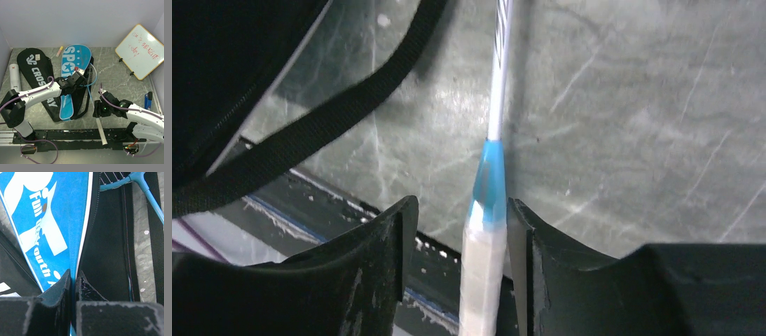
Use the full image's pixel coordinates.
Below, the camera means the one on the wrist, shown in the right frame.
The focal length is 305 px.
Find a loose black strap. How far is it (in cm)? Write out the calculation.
Pixel: (347, 119)
Edge pixels: (192, 212), (433, 27)
Size in pixels = √((433 − 192)² + (212 − 27)²) = 304 px
True size ≈ 14.7 cm
Distance = focal length × true size ÷ size in pixels = 305 × 14.7 ÷ 304 = 14.7 cm
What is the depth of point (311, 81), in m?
0.210
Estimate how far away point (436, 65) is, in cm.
16.8
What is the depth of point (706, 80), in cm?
12.3
